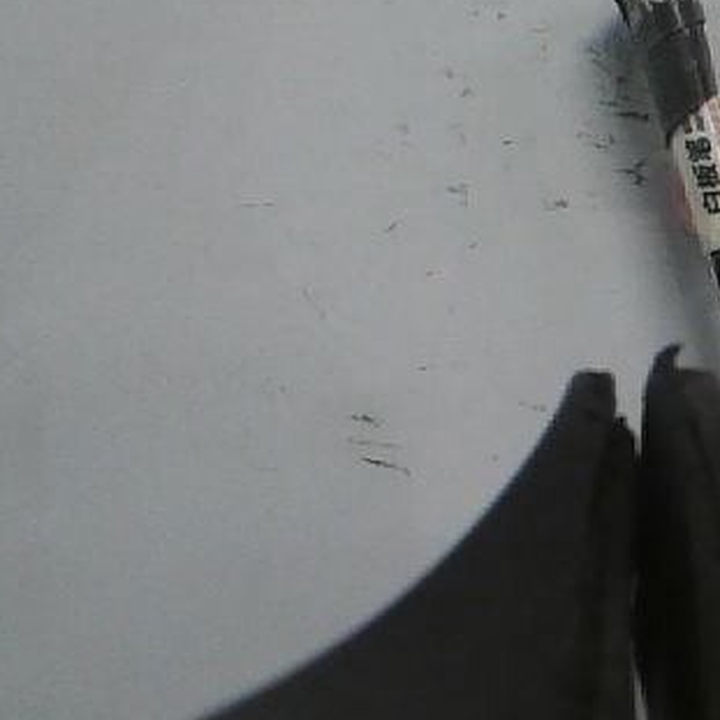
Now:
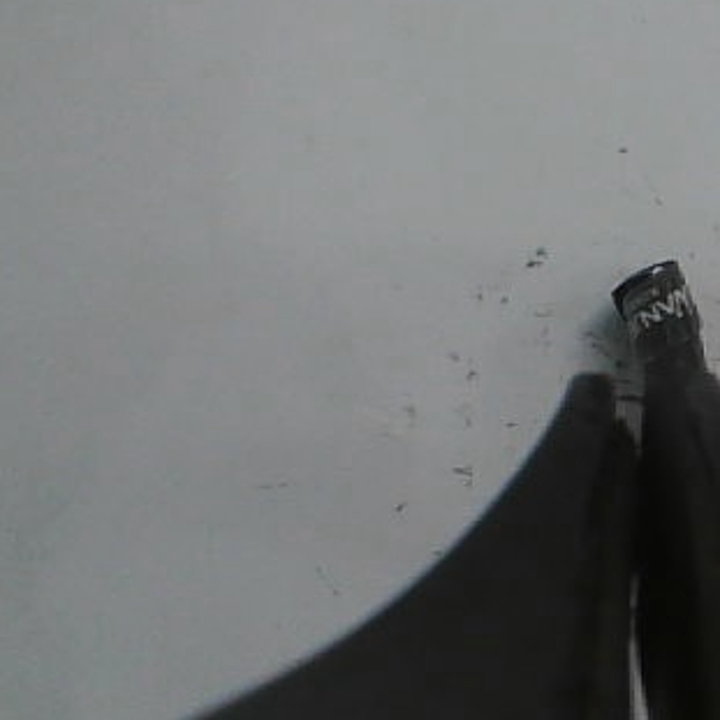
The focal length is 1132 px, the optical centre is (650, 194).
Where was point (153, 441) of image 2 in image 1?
[135, 161]
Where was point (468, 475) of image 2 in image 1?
[464, 195]
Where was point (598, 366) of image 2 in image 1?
[599, 83]
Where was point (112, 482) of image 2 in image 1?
[91, 204]
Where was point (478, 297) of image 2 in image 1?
[473, 12]
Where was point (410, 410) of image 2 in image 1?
[403, 129]
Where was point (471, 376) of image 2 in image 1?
[466, 92]
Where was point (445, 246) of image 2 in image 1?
out of view
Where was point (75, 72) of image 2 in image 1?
out of view
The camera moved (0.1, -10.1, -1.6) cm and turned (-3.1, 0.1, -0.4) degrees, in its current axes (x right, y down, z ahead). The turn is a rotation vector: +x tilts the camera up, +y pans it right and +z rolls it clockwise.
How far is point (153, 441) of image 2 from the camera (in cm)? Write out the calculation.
In image 1: (135, 161)
Lens distortion: small
Corrected for the turn = (135, 161) rotated by (3.1, -0.1, 0.4) degrees = (131, 96)
Disparity in y = 96 - 441 = -345 px
Pixels from centre = 96 - 194 = -98 px
Depth = (focal length * move down - pixels from centre * move ahead) / disparity = (1132 * (-10.1) - (-98) * (-1.6)) / (-345) = (-11433.2 - 156.8) / (-345) = -11590 / (-345) = 33.6 cm
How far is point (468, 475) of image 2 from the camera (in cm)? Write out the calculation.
In image 1: (464, 195)
Lens distortion: small
Corrected for the turn = (464, 195) rotated by (3.1, -0.1, 0.4) degrees = (462, 132)
Disparity in y = 132 - 475 = -343 px
Pixels from centre = 132 - 194 = -62 px
Depth = (focal length * move down - pixels from centre * move ahead) / disparity = (1132 * (-10.1) - (-62) * (-1.6)) / (-343) = (-11433.2 - 99.2) / (-343) = -11532.4 / (-343) = 33.6 cm
